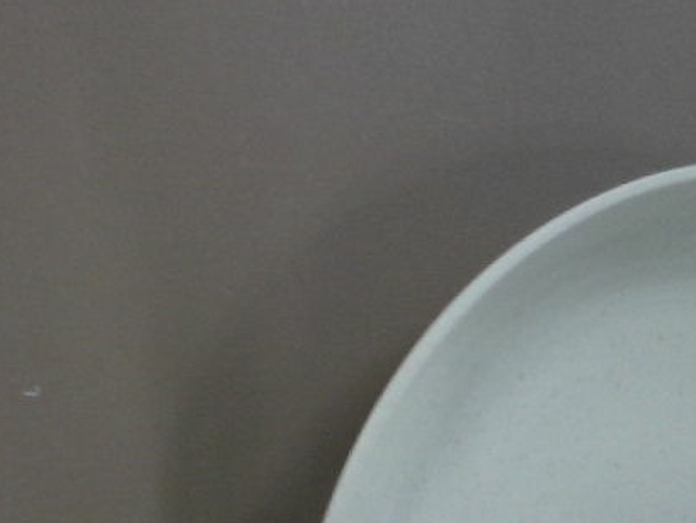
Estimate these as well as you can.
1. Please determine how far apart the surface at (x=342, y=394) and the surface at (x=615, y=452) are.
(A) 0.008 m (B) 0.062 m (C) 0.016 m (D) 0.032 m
B
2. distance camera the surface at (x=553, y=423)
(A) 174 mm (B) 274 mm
A
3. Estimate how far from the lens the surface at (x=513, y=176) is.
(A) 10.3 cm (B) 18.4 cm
B
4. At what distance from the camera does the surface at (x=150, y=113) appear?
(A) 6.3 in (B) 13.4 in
A
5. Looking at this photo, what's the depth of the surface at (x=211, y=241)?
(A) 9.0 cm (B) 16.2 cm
B
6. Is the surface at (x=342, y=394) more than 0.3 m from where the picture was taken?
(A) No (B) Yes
A
